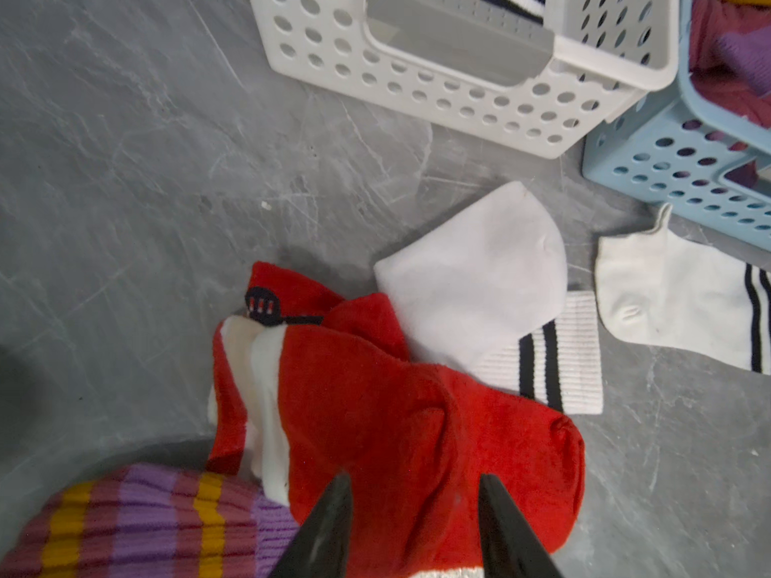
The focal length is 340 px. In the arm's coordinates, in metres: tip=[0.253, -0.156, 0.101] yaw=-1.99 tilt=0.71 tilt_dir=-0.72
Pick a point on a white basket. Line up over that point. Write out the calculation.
White basket: pixel (594, 69)
Going straight down, the gripper lands at: (403, 468)
Error right in the picture ≈ 0.081 m
Error up in the picture ≈ 0.153 m
Picture right, in the arm's axes = (cos(yaw), sin(yaw)) = (cos(-1.99), sin(-1.99)) = (-0.407, -0.913)
Picture up, in the arm's axes = (-sin(yaw), cos(yaw)) = (0.913, -0.407)
Move = error right × picture right + error up × picture up = 0.081 × (-0.407, -0.913) + 0.153 × (0.913, -0.407) = (0.107, -0.136) m
Goal = tip + move = (0.253, -0.156) + (0.107, -0.136) = (0.360, -0.292) m
Distance to move = √(0.107² + (-0.136)²) = 0.173 m
Lined up before the move (within 0.02 m)? 0.173 ≥ 0.02, so no
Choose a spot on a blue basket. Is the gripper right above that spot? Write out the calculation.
Blue basket: pixel (664, 155)
Going straight down, the gripper lands at: (403, 468)
Error right in the picture ≈ 0.159 m
Error up in the picture ≈ 0.149 m
Picture right, in the arm's axes = (cos(yaw), sin(yaw)) = (cos(-1.99), sin(-1.99)) = (-0.407, -0.913)
Picture up, in the arm's axes = (-sin(yaw), cos(yaw)) = (0.913, -0.407)
Move = error right × picture right + error up × picture up = 0.159 × (-0.407, -0.913) + 0.149 × (0.913, -0.407) = (0.071, -0.206) m
Goal = tip + move = (0.253, -0.156) + (0.071, -0.206) = (0.324, -0.362) m
Distance to move = √(0.071² + (-0.206)²) = 0.218 m
Lined up (within 0.02 m)? 0.218 ≥ 0.02, so no
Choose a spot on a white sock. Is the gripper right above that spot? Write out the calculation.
White sock: pixel (677, 294)
Going straight down, the gripper lands at: (403, 468)
Error right in the picture ≈ 0.214 m
Error up in the picture ≈ 0.082 m
Picture right, in the arm's axes = (cos(yaw), sin(yaw)) = (cos(-1.99), sin(-1.99)) = (-0.407, -0.913)
Picture up, in the arm's axes = (-sin(yaw), cos(yaw)) = (0.913, -0.407)
Move = error right × picture right + error up × picture up = 0.214 × (-0.407, -0.913) + 0.082 × (0.913, -0.407) = (-0.012, -0.229) m
Goal = tip + move = (0.253, -0.156) + (-0.012, -0.229) = (0.241, -0.385) m
Distance to move = √((-0.012)² + (-0.229)²) = 0.229 m
Lined up (within 0.02 m)? 0.229 ≥ 0.02, so no
